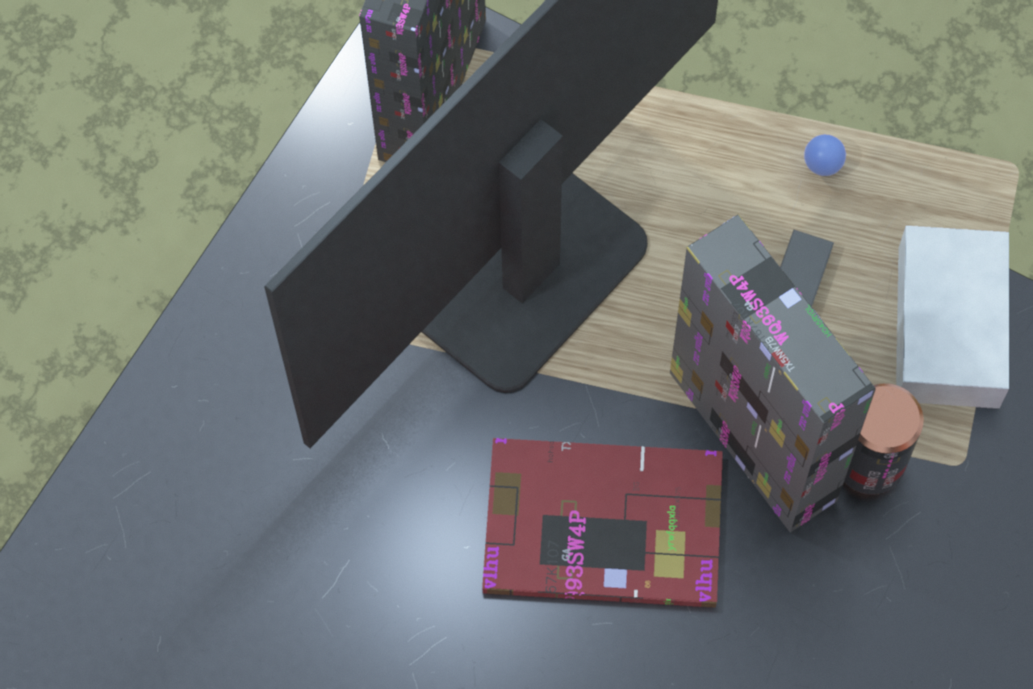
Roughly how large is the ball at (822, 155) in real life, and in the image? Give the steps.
Physical size ≈ 3.9 cm
Opposite edges: (804, 155), (845, 155)
Size in the image = 845 − 804 = 41 px
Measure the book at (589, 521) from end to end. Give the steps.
Physical size ≈ 21.2 cm
Opposite edges: (487, 515), (719, 529)
Size in the image = √((719 − 487)² + (529 − 515)²) = 232 px
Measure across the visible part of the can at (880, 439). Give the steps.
Physical size ≈ 4.8 cm
Opposite edges: (860, 433), (912, 449)
Size in the image = √((912 − 860)² + (449 − 433)²) = 54 px
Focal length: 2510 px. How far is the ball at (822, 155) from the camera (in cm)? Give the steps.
Distance = focal length × physical size ÷ size in the image = 2510 × 3.9 ÷ 41 = 238.8 cm
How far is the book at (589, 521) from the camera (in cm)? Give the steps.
Distance = focal length × physical size ÷ size in the image = 2510 × 21.2 ÷ 232 = 229.4 cm
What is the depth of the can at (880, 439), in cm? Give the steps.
Distance = focal length × physical size ÷ size in the image = 2510 × 4.8 ÷ 54 = 223.1 cm
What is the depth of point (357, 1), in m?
3.319
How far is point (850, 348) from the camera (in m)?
2.376
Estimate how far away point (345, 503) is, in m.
2.322
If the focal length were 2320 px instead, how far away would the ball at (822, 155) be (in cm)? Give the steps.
Distance = focal length × physical size ÷ size in the image = 2320 × 3.9 ÷ 41 = 220.7 cm
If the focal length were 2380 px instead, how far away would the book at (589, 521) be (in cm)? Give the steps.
Distance = focal length × physical size ÷ size in the image = 2380 × 21.2 ÷ 232 = 217.5 cm
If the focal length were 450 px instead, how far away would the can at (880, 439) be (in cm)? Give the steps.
Distance = focal length × physical size ÷ size in the image = 450 × 4.8 ÷ 54 = 40.0 cm
